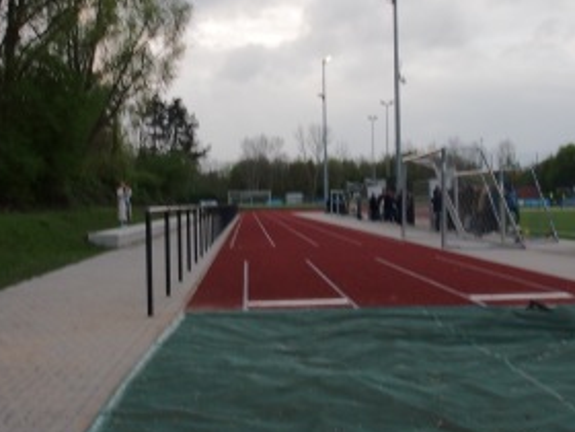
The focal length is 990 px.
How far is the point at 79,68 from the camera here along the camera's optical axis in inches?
1632

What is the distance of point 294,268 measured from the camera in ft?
64.7

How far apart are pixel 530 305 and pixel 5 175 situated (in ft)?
94.0

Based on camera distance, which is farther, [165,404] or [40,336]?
[40,336]

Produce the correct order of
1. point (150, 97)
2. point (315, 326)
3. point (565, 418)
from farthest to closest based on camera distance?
point (150, 97), point (315, 326), point (565, 418)

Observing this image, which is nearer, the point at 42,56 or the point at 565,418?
the point at 565,418

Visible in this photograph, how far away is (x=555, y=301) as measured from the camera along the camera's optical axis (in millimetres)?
12344

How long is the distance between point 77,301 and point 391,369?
7.43 m

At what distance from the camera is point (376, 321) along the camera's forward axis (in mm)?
10363

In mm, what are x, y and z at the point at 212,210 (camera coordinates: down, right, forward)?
(-184, -2639, 35383)

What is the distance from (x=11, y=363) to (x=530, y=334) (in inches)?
187

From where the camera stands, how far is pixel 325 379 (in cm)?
732

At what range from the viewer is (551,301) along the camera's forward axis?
12393 mm

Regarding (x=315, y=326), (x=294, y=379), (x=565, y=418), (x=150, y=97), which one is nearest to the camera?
(x=565, y=418)

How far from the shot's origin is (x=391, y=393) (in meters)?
6.74

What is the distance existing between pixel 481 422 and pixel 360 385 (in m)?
1.29

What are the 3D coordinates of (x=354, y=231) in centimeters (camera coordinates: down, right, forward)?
(61, 265, 3896)

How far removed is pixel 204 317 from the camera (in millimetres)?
11398

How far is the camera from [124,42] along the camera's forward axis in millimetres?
45030

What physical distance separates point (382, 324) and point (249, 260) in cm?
1259

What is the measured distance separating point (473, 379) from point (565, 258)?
14.0 m

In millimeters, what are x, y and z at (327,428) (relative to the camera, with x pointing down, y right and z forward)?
(1275, 244, 5945)

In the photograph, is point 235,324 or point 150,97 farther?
point 150,97
